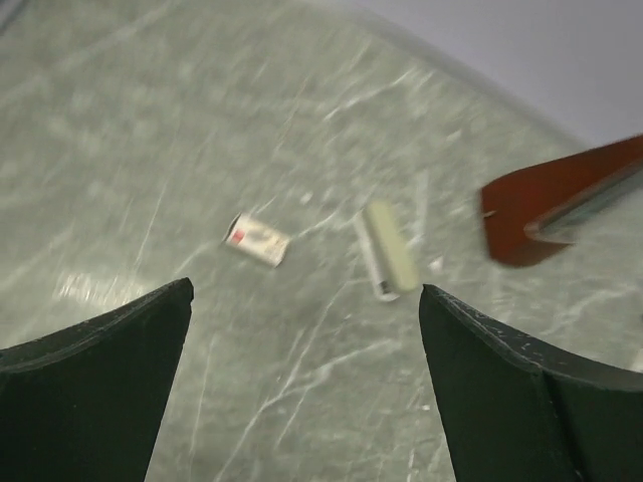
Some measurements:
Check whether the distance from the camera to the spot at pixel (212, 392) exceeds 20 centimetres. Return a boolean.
true
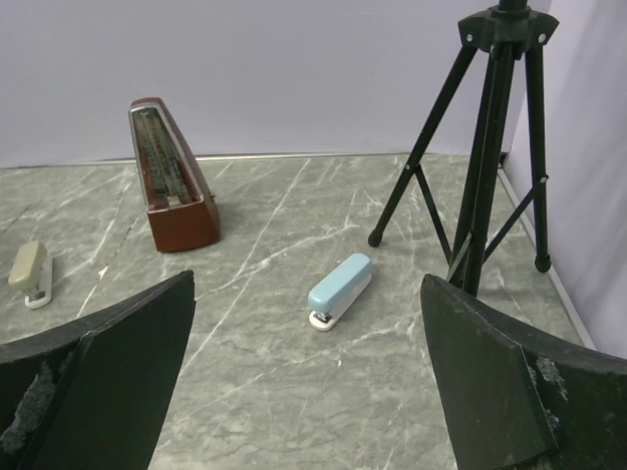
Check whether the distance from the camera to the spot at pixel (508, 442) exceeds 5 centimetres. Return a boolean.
true
